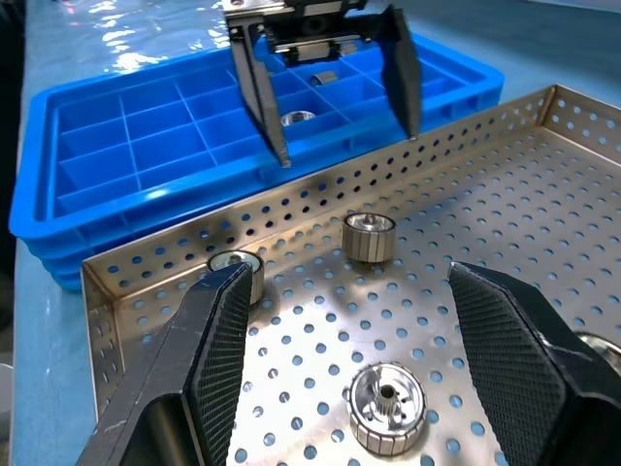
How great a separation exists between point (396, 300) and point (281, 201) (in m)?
0.102

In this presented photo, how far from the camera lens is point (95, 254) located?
22.3 cm

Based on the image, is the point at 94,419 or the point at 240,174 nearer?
the point at 94,419

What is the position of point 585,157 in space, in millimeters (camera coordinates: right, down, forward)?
(240, -65, 320)

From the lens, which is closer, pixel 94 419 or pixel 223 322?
pixel 223 322

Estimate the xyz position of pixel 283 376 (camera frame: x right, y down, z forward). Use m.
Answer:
(-0.011, 0.078, 0.206)

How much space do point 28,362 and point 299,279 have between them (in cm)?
17.0

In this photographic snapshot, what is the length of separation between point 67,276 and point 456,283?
0.241 metres

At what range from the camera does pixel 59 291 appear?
260 millimetres

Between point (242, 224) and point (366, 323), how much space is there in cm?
10.6

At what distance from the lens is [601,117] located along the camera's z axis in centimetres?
30.9

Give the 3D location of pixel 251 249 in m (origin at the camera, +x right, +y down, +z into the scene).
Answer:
(-0.038, 0.012, 0.272)

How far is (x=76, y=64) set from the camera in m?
0.576

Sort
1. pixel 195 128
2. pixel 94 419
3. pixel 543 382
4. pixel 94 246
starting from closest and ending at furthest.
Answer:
pixel 543 382, pixel 94 419, pixel 94 246, pixel 195 128

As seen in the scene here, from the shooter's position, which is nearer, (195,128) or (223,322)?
(223,322)

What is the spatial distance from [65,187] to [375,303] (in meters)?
0.244

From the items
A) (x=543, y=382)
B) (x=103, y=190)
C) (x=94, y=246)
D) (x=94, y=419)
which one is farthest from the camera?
(x=103, y=190)

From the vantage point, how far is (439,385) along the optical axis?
19.6 cm

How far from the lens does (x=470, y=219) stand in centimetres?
27.9

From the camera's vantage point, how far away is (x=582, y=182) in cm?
29.9

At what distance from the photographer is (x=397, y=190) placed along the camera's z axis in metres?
0.306

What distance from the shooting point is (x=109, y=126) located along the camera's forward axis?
1.139ft

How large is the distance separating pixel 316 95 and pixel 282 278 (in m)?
0.189
